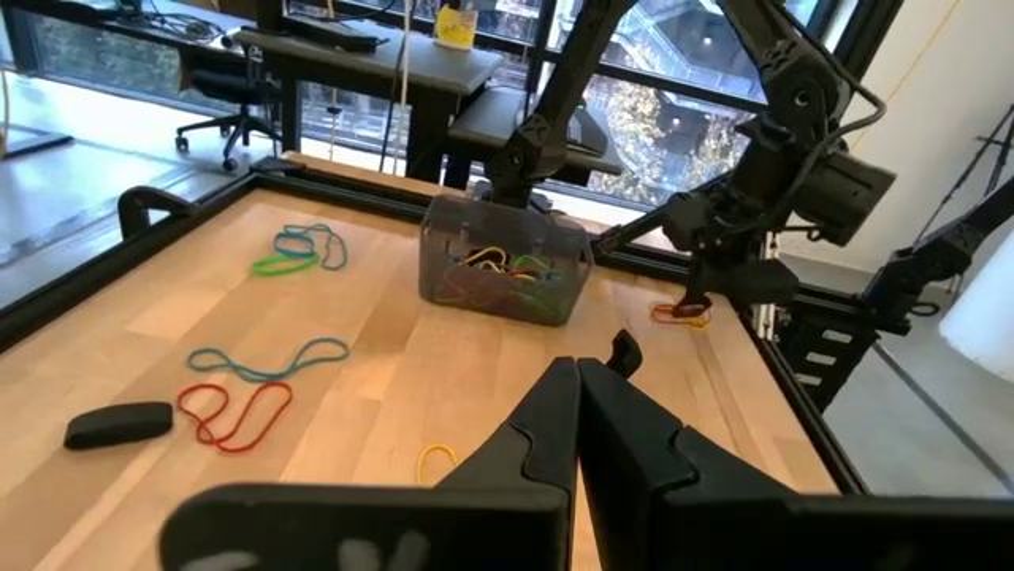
Please check if the small dark grey rectangular bin at column 469, row 227's width goes beyond 10 cm.
a) Yes
b) No
a
How far away from the viewer does the small dark grey rectangular bin at column 469, row 227 sit?
a) 140.9 cm
b) 66.5 cm
b
